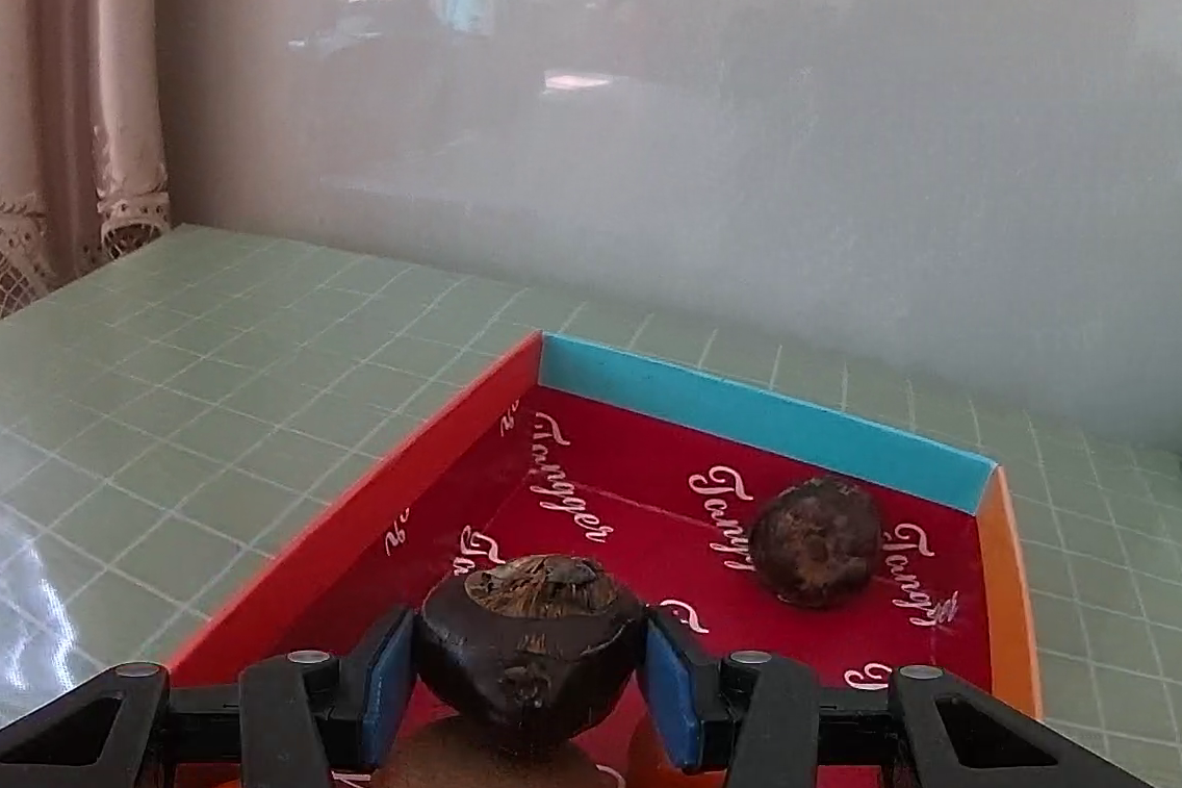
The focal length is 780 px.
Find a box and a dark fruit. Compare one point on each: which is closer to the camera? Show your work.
Box: pixel (770, 424), depth ≈ 24.5 cm
Dark fruit: pixel (530, 644), depth ≈ 12.3 cm
Depths: 12.3 < 24.5
Answer: dark fruit
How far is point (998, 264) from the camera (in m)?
0.374
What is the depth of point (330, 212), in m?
0.531
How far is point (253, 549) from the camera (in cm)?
24.3
